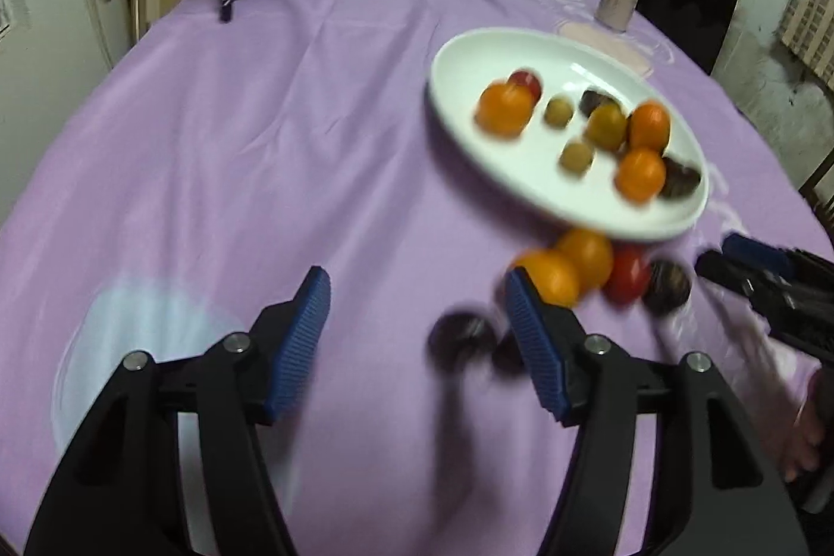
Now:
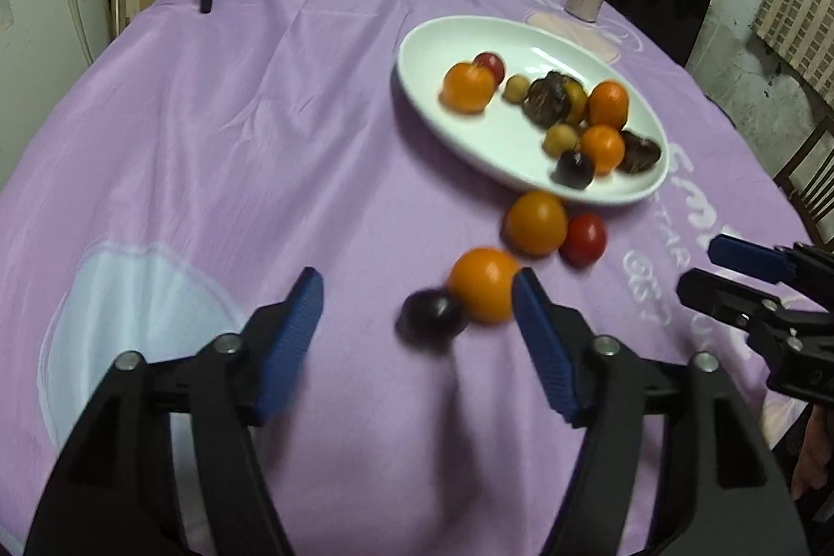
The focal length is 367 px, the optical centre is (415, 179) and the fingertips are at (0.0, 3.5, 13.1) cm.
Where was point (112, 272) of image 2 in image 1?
[127, 308]
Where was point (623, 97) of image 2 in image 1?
[665, 120]
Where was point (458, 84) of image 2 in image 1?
[495, 106]
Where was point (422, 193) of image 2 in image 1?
[457, 229]
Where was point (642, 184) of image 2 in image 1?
[683, 213]
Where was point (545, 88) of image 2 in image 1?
[582, 109]
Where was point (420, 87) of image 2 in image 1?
[454, 108]
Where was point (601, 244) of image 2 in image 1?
[643, 279]
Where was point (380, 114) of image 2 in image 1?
[411, 139]
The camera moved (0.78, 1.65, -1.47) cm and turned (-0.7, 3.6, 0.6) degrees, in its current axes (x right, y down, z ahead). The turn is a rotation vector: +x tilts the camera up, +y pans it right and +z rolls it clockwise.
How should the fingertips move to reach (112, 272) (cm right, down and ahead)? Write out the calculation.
Match in image 1: (127, 308)
Lens distortion: too large to triangulate
Depth by eye ≈ 14.2 cm
Right of the camera ≈ -16.4 cm
Down from the camera ≈ 5.0 cm
From the fingertips = (right, down, depth) - fingertips = (-16.4, 5.0, 14.2) - (0.0, 3.5, 13.1) = (-16.4, 1.5, 1.1) cm
Between the fingers? no
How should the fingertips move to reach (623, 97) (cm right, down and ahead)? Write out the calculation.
Match in image 1: (665, 120)
Lens distortion: too large to triangulate
Depth by eye ≈ 26.2 cm
Right of the camera ≈ 17.2 cm
Down from the camera ≈ -6.8 cm
From the fingertips = (right, down, depth) - fingertips = (17.2, -6.8, 26.2) - (0.0, 3.5, 13.1) = (17.2, -10.3, 13.1) cm
Between the fingers? no
